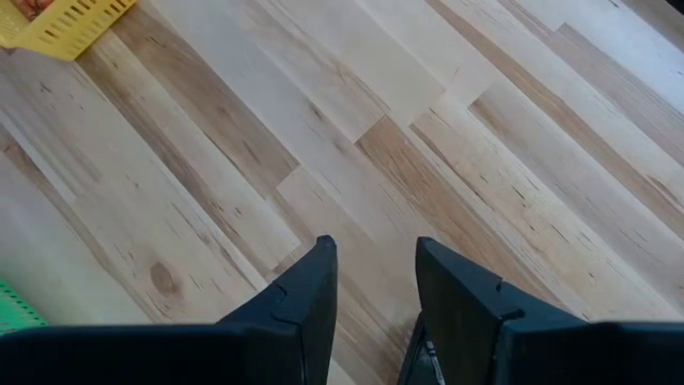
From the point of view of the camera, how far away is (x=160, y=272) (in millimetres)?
295

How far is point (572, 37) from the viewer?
29.3 centimetres

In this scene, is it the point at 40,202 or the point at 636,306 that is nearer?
the point at 636,306

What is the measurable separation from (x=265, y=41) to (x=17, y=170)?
10.03 inches

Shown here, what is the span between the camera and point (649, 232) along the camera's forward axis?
0.27 metres

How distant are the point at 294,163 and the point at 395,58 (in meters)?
0.13

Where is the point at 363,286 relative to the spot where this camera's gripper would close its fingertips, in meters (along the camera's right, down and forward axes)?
(0.002, 0.058, 0.175)

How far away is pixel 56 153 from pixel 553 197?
0.44 m

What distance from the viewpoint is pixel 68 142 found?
0.31 meters

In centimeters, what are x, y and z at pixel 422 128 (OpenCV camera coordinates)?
(6.2, -5.4, 29.4)

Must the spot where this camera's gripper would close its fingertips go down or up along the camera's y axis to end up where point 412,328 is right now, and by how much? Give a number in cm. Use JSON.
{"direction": "down", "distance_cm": 9.1}

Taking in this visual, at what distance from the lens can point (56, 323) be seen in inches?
11.59

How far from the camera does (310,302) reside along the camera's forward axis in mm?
64

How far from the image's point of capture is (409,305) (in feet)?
0.92

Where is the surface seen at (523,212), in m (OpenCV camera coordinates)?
(0.142, 0.016, 0.282)

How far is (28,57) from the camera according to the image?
32.3 centimetres

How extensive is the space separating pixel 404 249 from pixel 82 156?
11.73 inches

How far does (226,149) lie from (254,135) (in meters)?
0.03

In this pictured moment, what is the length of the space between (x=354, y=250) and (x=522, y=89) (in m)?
0.20

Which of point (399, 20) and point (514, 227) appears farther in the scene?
point (399, 20)

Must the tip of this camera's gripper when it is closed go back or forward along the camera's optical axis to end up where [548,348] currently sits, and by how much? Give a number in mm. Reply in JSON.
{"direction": "back", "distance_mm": 62}

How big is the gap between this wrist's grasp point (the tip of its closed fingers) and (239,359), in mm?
78

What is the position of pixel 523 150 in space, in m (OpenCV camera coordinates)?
(0.145, -0.035, 0.287)

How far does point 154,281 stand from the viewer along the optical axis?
29.4 centimetres
